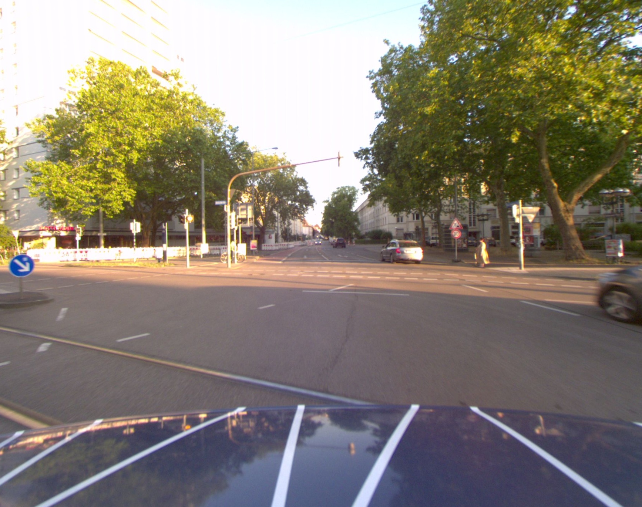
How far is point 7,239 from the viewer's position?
34.9 m

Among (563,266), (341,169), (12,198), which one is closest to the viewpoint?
(341,169)

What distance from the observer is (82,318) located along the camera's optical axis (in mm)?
7133

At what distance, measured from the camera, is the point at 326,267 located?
65.4ft

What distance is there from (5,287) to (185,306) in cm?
997

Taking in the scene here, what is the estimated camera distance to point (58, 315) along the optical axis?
760 cm

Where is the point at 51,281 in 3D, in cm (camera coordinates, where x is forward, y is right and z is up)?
(1436, -1198, -124)

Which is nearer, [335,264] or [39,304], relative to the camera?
[39,304]

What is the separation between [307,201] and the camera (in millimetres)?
56497

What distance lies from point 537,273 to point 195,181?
89.7 ft

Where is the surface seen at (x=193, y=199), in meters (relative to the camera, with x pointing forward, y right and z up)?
(35.20, -13.76, 5.88)

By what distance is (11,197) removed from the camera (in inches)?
1669

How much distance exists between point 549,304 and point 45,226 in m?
48.2

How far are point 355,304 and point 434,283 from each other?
5.13 metres

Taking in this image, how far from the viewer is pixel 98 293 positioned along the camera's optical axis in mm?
10608

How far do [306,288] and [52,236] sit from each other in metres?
44.2

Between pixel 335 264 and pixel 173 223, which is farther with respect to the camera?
pixel 173 223

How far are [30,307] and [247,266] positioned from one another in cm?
1391

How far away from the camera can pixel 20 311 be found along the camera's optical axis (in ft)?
25.4

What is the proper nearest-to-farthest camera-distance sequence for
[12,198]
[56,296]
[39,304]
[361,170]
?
[39,304], [56,296], [361,170], [12,198]

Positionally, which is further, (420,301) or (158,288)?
(158,288)

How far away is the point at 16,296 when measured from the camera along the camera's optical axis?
10271mm

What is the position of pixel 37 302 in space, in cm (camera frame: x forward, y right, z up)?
(864, -760, -130)
